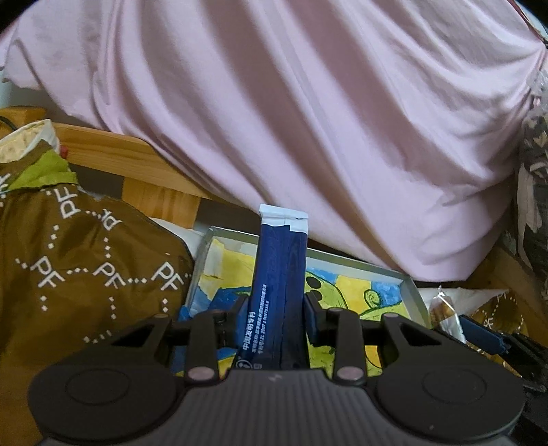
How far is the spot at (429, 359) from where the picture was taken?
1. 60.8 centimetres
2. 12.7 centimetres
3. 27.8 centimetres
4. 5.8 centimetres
4
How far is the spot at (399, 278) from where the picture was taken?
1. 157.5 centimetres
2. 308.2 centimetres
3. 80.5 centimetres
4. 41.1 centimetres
4
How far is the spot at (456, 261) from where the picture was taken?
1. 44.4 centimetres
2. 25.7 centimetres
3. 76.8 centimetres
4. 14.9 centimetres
1
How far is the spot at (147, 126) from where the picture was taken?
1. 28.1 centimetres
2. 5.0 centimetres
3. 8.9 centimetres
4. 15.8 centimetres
1
